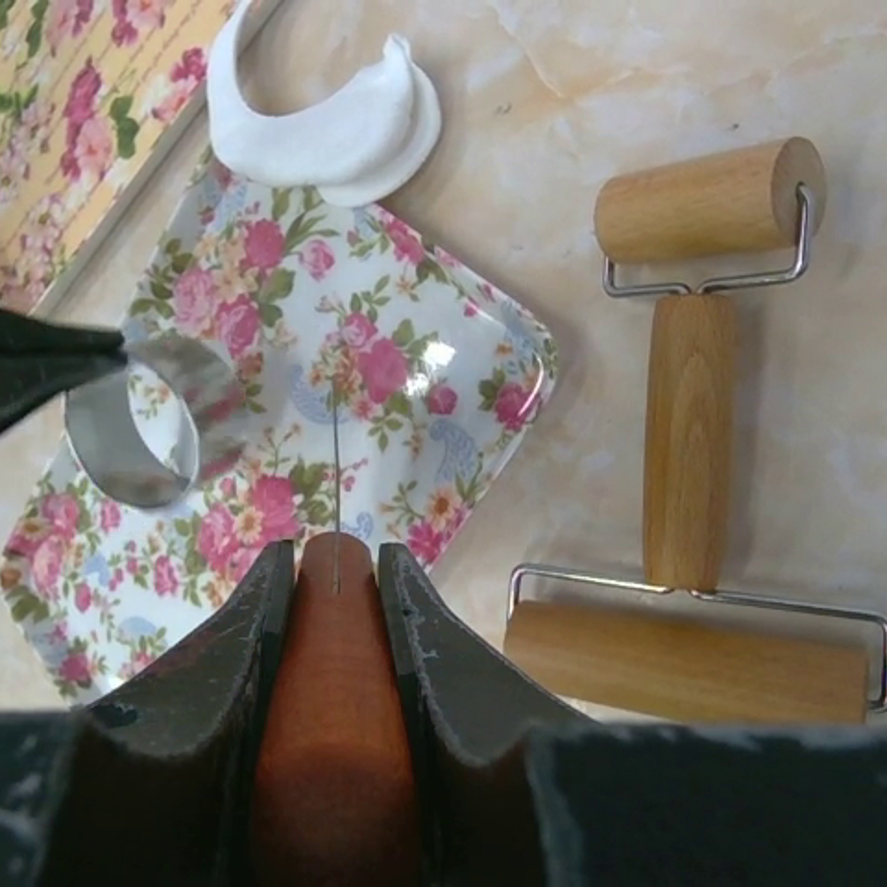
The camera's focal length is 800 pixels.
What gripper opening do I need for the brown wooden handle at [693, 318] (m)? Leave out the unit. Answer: 0.024
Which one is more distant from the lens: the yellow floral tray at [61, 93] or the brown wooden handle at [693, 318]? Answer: yellow floral tray
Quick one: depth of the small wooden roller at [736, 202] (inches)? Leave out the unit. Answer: 8.7
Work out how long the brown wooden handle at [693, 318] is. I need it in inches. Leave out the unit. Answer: 3.5
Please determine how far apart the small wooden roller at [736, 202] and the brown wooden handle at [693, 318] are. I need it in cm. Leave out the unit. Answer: 3.5
